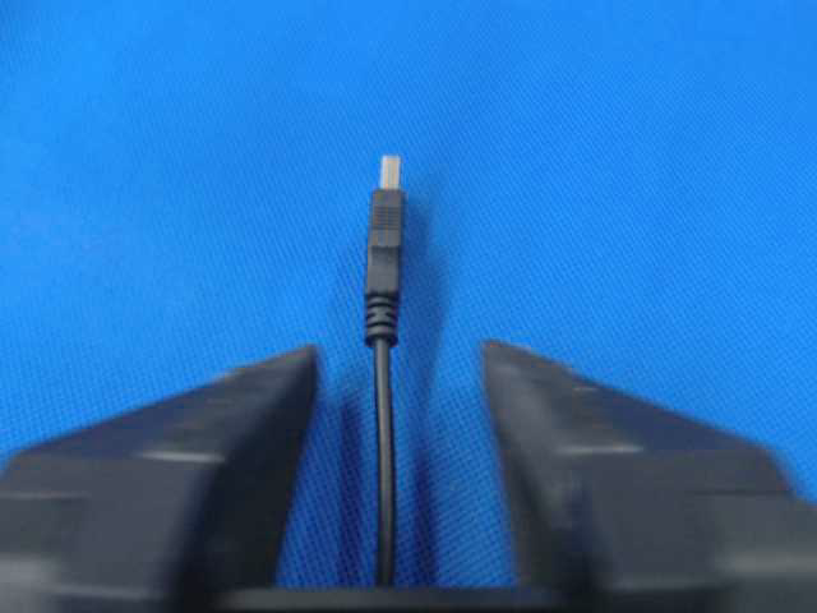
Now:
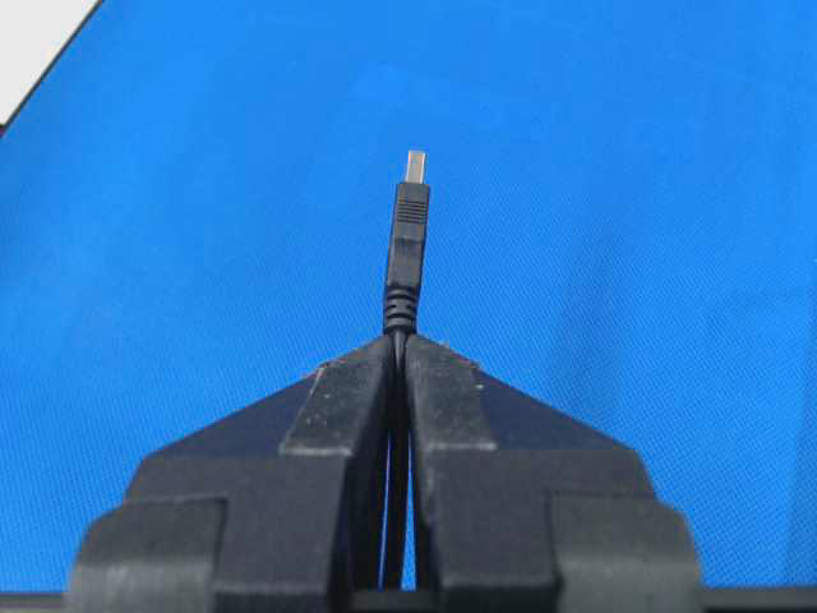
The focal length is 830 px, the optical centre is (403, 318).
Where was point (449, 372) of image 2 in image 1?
on the gripper
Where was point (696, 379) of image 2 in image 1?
[795, 287]
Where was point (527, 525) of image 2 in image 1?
on the gripper
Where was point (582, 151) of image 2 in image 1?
[634, 23]
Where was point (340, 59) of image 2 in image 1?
out of view
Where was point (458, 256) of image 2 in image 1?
[482, 142]
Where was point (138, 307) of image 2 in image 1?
[74, 203]
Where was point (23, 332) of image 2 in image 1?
out of view
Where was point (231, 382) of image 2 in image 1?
[188, 292]
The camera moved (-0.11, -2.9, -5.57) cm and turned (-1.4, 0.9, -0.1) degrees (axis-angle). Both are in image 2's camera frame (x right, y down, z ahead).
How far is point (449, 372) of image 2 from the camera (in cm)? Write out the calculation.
Same point in image 1: it moves with the camera, so can't triangulate
Depth ~ 12.8 cm
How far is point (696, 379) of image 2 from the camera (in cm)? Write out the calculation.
Same point in image 1: (795, 287)
Lens distortion: small
Without the rotation = (795, 287) rotated by (1.4, -0.9, 0.1) degrees = (780, 268)
Shift in y = 268 - 379 = -111 px
Pixels from centre = 268 - 318 = -50 px
Depth = (focal length * move down - pixels from centre * move ahead) / shift = (830 * (-2.9) - (-50) * (-5.57)) / (-111) = (-2407 - 278.5) / (-111) = -2685.5 / (-111) = 24.2 cm
